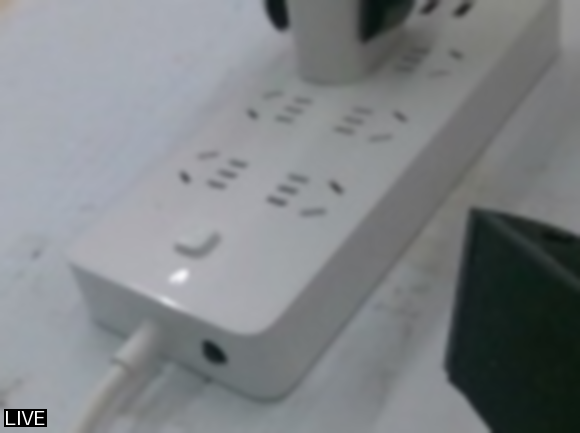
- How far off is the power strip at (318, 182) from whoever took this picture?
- 26.1 cm
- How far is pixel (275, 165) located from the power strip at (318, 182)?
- 2.0 cm
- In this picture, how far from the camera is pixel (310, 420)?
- 22.4 cm
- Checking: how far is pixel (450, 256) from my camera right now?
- 26.7 cm
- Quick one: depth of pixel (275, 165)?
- 27.3 cm
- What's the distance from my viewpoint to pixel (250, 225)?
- 24.9 cm
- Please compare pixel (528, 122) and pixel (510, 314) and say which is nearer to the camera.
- pixel (510, 314)
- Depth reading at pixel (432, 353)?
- 23.7 cm
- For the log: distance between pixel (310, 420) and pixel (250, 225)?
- 6.4 cm
